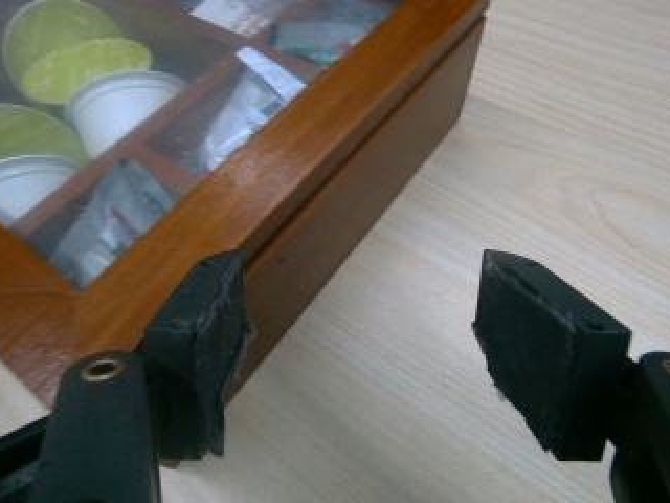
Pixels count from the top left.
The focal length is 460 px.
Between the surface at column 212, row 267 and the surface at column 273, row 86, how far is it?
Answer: 9.7 cm
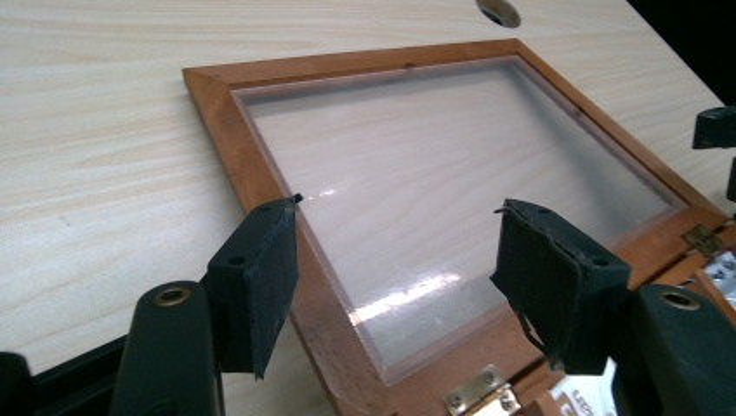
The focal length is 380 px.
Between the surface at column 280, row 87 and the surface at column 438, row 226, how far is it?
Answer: 11.7 cm
